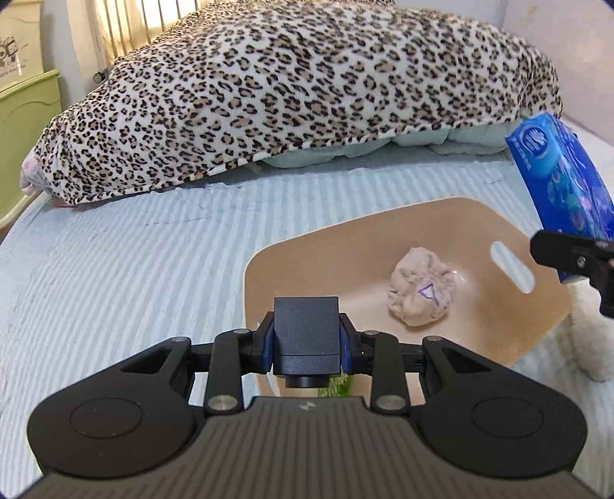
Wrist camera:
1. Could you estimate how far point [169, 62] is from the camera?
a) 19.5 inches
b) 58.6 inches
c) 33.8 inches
a
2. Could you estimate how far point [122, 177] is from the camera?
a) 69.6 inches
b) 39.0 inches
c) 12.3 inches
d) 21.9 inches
d
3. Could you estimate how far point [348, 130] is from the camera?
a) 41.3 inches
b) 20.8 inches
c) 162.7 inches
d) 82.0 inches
b
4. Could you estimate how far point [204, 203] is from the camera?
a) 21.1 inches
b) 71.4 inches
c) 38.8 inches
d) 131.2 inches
a
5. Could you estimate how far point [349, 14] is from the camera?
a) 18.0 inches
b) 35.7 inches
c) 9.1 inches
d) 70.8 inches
a
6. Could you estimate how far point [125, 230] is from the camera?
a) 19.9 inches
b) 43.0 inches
a
